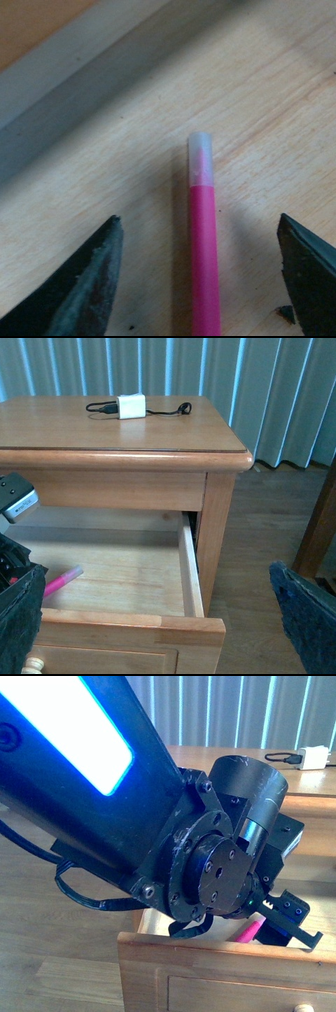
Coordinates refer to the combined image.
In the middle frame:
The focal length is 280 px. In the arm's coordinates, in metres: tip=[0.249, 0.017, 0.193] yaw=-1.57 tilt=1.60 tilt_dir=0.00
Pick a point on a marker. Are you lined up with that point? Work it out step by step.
Marker: at (63, 582)
Going straight down, the gripper lands at: (152, 671)
Gap right in the picture ≈ -0.119 m
Gap up in the picture ≈ 0.243 m
Picture right, in the arm's axes = (cos(yaw), sin(yaw)) = (cos(-1.57), sin(-1.57)) = (0.001, -1.000)
Picture up, in the arm's axes = (-sin(yaw), cos(yaw)) = (1.000, 0.001)
Move = gap right × picture right + gap up × picture up = -0.119 × (0.001, -1.000) + 0.243 × (1.000, 0.001) = (0.243, 0.119) m
Target = tip + move = (0.249, 0.017) + (0.243, 0.119) = (0.492, 0.136) m
Distance to move = √(0.243² + 0.119²) = 0.271 m
Lined up (within 0.02 m)? 0.271 ≥ 0.02, so no
